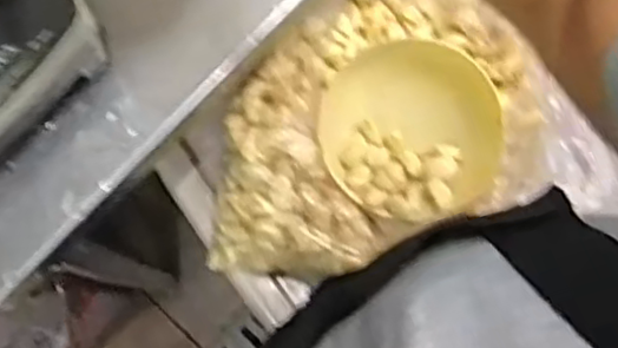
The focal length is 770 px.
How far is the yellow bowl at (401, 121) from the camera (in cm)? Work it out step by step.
Edges: (314, 131), (505, 131)
Actual span ≈ 16.2 cm
Span in pixels = 505 − 314 = 191 px
Distance = focal length × actual span ÷ span in pixels = 770 × 16.2 ÷ 191 = 65.3 cm
